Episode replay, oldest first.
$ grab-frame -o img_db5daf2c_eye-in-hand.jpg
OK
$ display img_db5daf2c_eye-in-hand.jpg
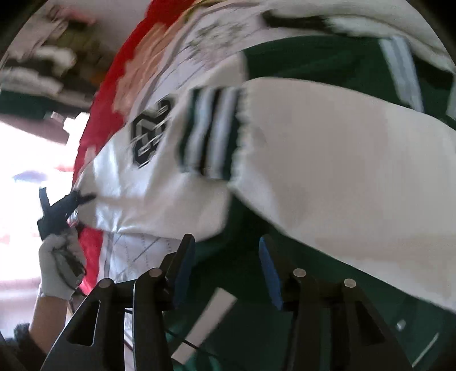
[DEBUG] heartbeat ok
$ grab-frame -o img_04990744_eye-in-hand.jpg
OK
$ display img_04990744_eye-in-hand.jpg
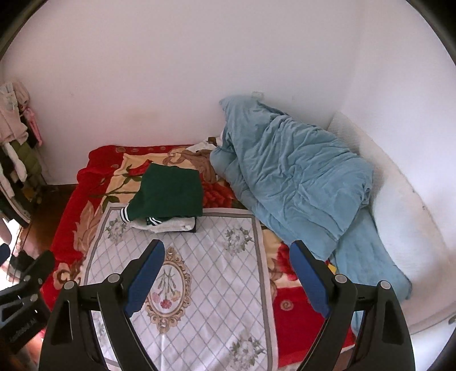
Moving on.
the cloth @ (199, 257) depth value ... 68.5 cm
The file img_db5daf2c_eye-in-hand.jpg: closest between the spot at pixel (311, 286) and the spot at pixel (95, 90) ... the spot at pixel (311, 286)
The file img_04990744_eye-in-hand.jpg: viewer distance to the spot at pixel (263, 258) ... 70.0 cm
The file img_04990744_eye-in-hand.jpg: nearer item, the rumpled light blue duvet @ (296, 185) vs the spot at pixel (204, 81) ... the rumpled light blue duvet @ (296, 185)
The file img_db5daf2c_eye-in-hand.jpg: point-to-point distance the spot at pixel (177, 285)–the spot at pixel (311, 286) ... 6.1 cm
